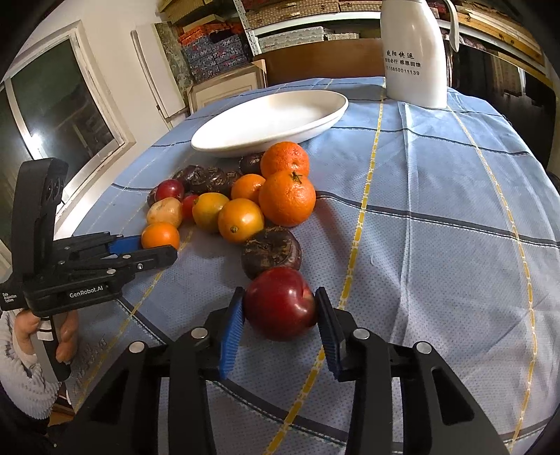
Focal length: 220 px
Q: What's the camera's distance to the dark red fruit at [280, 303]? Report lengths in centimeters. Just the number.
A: 9.7
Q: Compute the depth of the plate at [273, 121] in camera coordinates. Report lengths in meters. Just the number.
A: 0.340
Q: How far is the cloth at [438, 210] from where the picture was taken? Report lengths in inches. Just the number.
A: 5.8
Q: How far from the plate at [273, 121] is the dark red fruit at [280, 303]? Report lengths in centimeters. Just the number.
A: 33.9
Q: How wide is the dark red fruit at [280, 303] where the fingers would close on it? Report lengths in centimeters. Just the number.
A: 3.6
